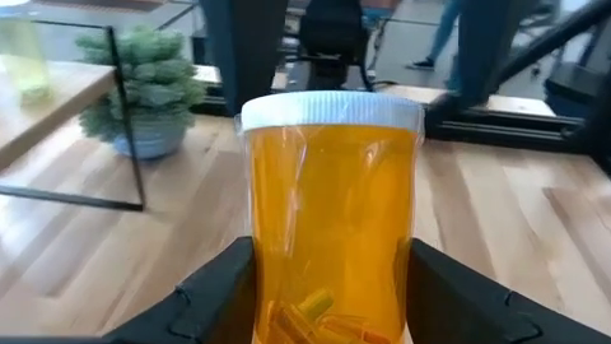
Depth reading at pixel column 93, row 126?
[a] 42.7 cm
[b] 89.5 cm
[a] 42.7 cm
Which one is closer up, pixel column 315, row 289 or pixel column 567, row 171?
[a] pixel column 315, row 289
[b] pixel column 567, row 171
[a] pixel column 315, row 289
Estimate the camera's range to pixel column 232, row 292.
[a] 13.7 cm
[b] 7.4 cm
[b] 7.4 cm
